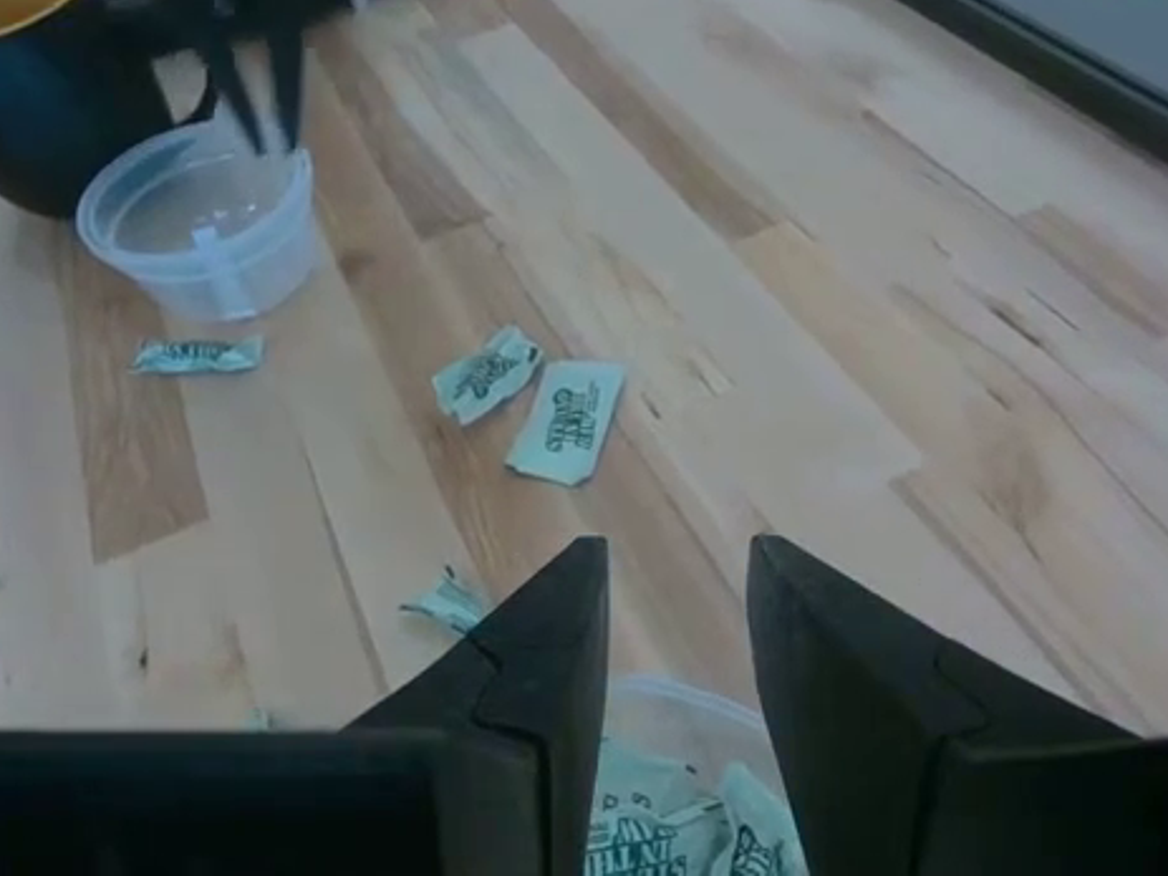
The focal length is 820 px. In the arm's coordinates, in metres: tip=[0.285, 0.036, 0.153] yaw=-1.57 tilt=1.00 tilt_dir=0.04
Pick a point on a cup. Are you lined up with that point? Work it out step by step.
Cup: pixel (39, 89)
Spot straight below the gripper: (673, 805)
Offset right in the picture: about -0.291 m
Offset up in the picture: about 0.316 m
Picture right, in the arm's axes = (cos(yaw), sin(yaw)) = (cos(-1.57), sin(-1.57)) = (0.001, -1.000)
Picture up, in the arm's axes = (-sin(yaw), cos(yaw)) = (1.000, 0.001)
Move = offset right * picture right + offset up * picture up = -0.291 * (0.001, -1.000) + 0.316 * (1.000, 0.001) = (0.316, 0.291) m
New position = tip + move = (0.285, 0.036) + (0.316, 0.291) = (0.601, 0.327) m
Distance to move = sqrt(0.316^2 + 0.291^2) = 0.430 m
Lined up (within 0.02 m)? 0.430 >= 0.02, so no
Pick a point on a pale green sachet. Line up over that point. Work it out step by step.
Pale green sachet: pixel (556, 450)
Spot straight below the gripper: (673, 805)
Offset right in the picture: about -0.041 m
Offset up in the picture: about 0.144 m
Picture right, in the arm's axes = (cos(yaw), sin(yaw)) = (cos(-1.57), sin(-1.57)) = (0.001, -1.000)
Picture up, in the arm's axes = (-sin(yaw), cos(yaw)) = (1.000, 0.001)
Move = offset right * picture right + offset up * picture up = -0.041 * (0.001, -1.000) + 0.144 * (1.000, 0.001) = (0.144, 0.041) m
New position = tip + move = (0.285, 0.036) + (0.144, 0.041) = (0.429, 0.077) m
Distance to move = sqrt(0.144^2 + 0.041^2) = 0.150 m
Lined up to begin with (within 0.02 m)? 0.150 >= 0.02, so no
